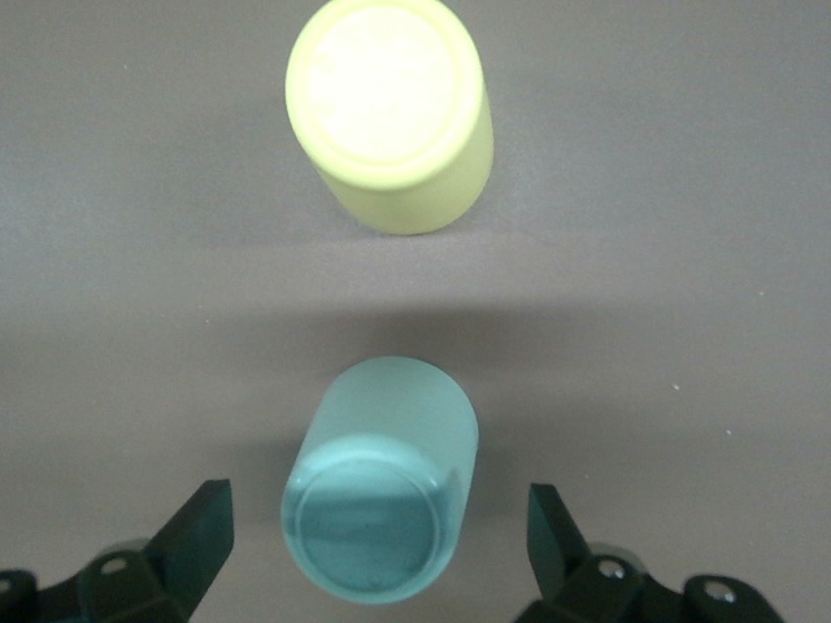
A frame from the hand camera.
I'm the arm. In my wrist camera, how far is the yellow cup at pixel <387, 107> above or below where I'm pointing?
up: 11.9cm

Relative to the gripper, how far over to the left or right is the yellow cup at pixel <387, 107>?
right: 0.2cm

